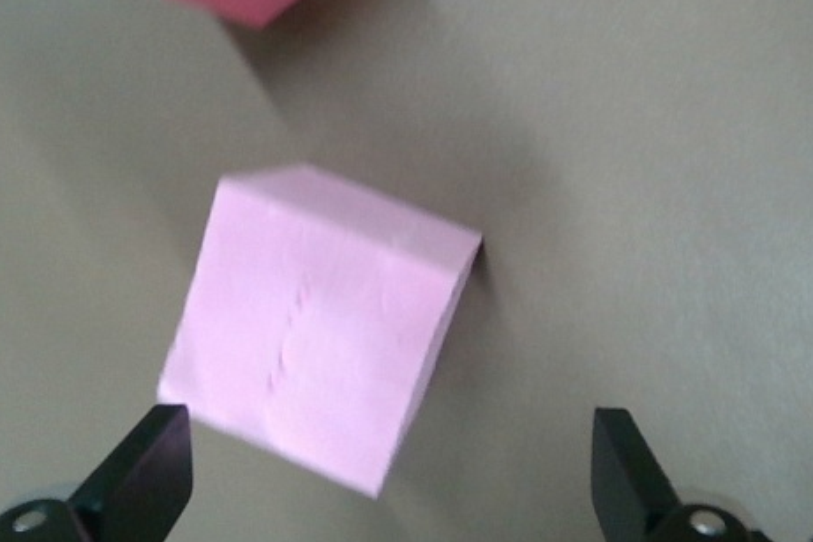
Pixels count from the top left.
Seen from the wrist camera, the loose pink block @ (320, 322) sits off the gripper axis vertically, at 3.0cm up.
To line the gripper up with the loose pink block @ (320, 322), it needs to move 1.7cm to the left.
